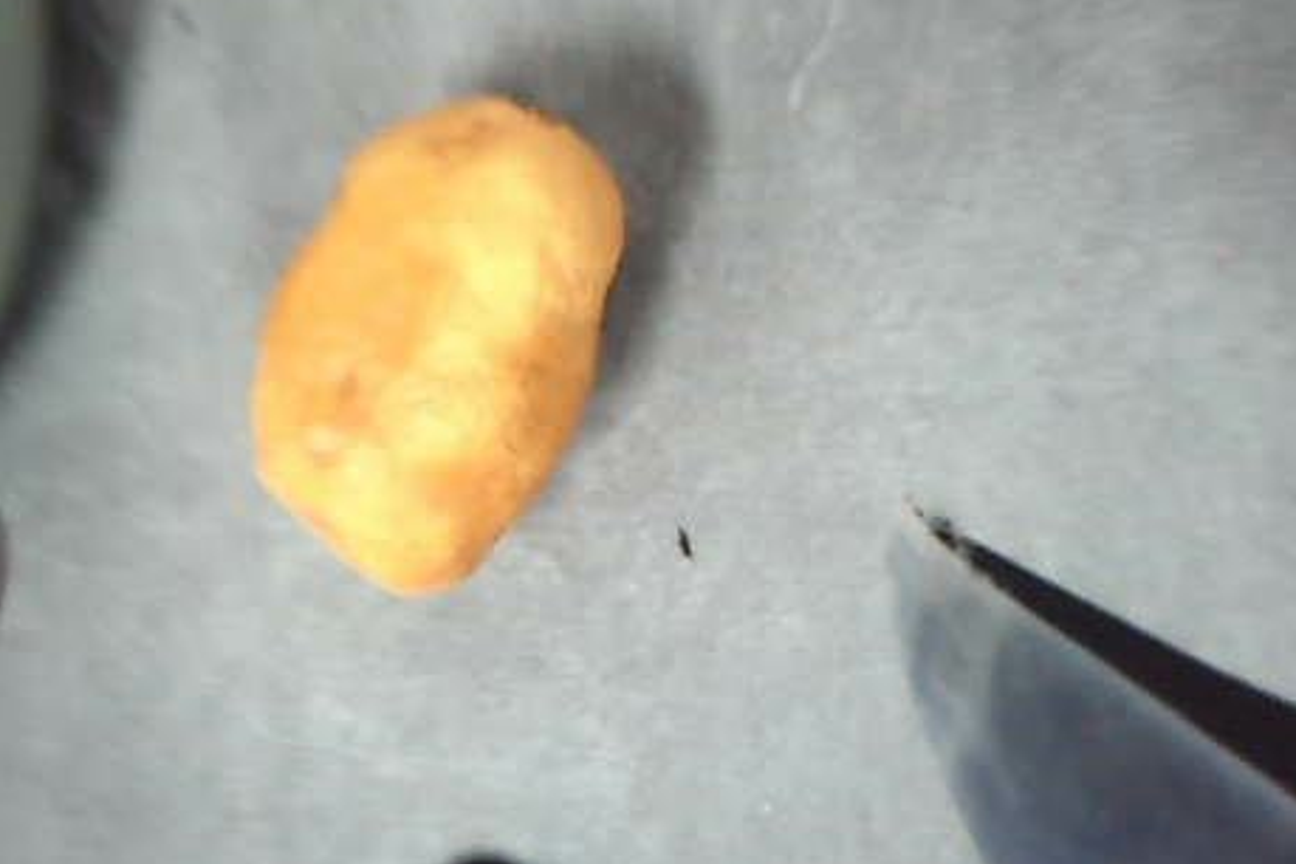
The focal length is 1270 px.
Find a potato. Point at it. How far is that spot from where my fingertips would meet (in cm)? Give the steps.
Where the fingertips would meet: at (470, 532), depth ≈ 13.4 cm
Potato: at (436, 340), depth ≈ 21.5 cm
Forward = object depth - fingertip depth = 21.5 - 13.4 = 8.1 cm
Right of the fingertips ≈ -0.6 cm
Down from the fingertips ≈ -1.7 cm
Distance = √(forward² + right² + down²) = √(8.1² + (-0.6)² + (-1.7)²) = 8.3 cm
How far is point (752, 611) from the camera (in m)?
0.245
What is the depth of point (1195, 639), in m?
0.211
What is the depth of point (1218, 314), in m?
0.208
